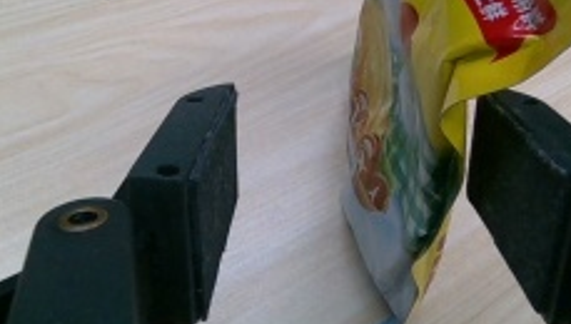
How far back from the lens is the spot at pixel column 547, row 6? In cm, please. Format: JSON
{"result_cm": 7.0}
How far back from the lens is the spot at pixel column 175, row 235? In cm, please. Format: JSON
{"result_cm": 8.1}
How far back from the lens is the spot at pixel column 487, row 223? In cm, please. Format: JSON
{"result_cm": 10.3}
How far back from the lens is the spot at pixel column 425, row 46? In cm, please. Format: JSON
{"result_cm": 8.7}
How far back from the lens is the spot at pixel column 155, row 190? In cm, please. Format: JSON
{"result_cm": 7.9}
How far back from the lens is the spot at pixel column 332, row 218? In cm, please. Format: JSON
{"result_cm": 19.5}
